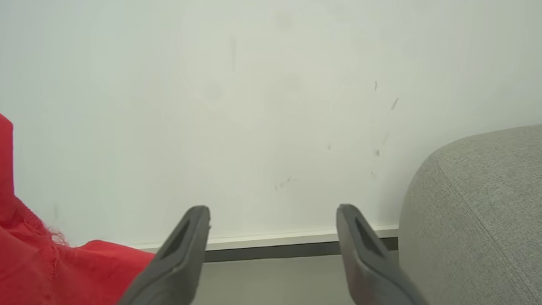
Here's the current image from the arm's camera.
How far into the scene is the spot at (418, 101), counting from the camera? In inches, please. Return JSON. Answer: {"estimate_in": 21.8}
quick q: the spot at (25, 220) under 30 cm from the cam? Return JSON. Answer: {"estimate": true}
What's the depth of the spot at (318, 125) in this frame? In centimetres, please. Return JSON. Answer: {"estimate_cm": 59.3}
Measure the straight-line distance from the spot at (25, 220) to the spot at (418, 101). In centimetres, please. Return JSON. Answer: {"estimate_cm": 56.0}
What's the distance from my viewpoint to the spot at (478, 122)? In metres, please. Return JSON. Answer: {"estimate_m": 0.552}
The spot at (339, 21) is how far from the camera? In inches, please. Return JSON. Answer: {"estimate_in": 20.7}
